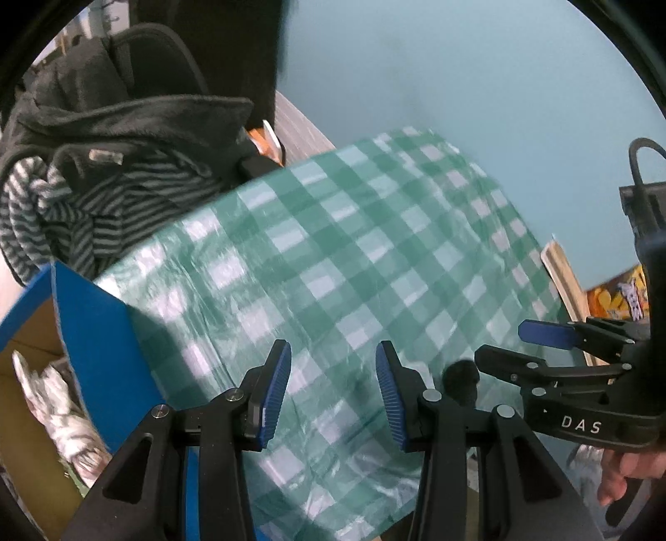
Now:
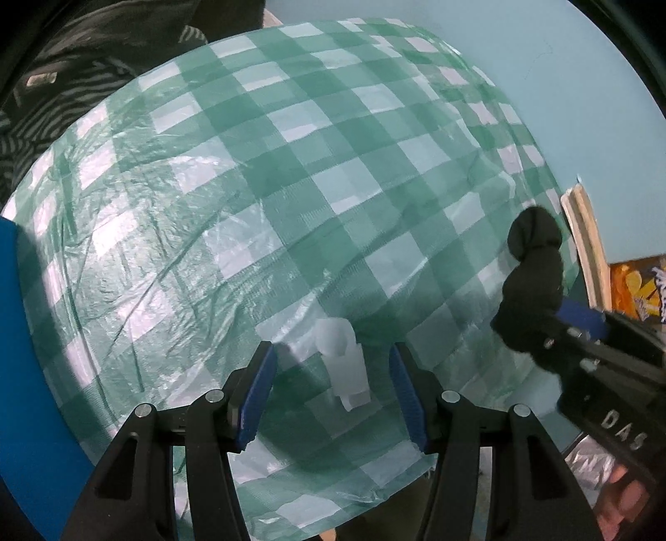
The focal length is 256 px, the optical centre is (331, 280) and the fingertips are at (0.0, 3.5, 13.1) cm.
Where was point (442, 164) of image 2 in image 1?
[458, 262]
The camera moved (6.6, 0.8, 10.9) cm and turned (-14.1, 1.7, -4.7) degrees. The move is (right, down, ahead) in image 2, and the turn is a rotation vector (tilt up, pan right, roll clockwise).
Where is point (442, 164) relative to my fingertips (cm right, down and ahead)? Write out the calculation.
Same point in image 1: (458, 262)
Lens distortion: too large to triangulate
Depth ≈ 16.4 cm
Right of the camera ≈ 8.3 cm
Down from the camera ≈ -8.6 cm
From the fingertips = (right, down, depth) - fingertips = (8.3, -8.6, 16.4) - (0.0, 3.5, 13.1) = (8.3, -12.1, 3.3) cm
Would closing now pinch that exact spot? no
